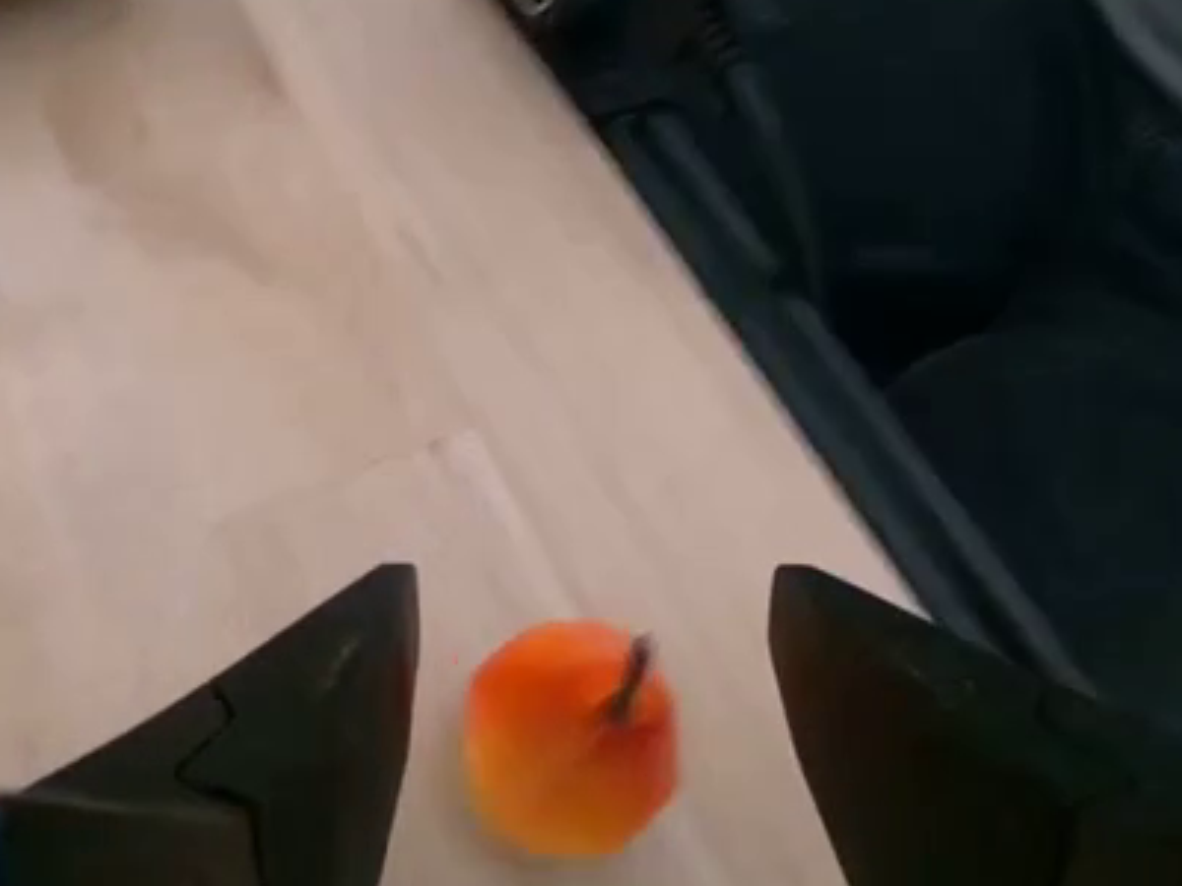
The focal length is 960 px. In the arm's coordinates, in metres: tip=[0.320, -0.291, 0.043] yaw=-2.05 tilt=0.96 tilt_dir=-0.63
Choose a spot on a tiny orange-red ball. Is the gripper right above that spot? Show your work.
Tiny orange-red ball: pixel (571, 742)
Going straight down, the gripper lands at: (565, 668)
Error right in the image ~ 0.000 m
Error up in the image ~ -0.009 m
Image right, in the arm's axes = (cos(yaw), sin(yaw)) = (cos(-2.05), sin(-2.05)) = (-0.461, -0.887)
Image up, in the arm's axes = (-sin(yaw), cos(yaw)) = (0.887, -0.461)
Move = error right * image right + error up * image up = 0.000 * (-0.461, -0.887) + (-0.009) * (0.887, -0.461) = (-0.008, 0.004) m
Goal = tip + move = (0.320, -0.291) + (-0.008, 0.004) = (0.312, -0.287) m
Distance to move = sqrt((-0.008)**2 + 0.004**2) = 0.009 m
Lined up (within 0.02 m)? 0.009 < 0.02, so yes
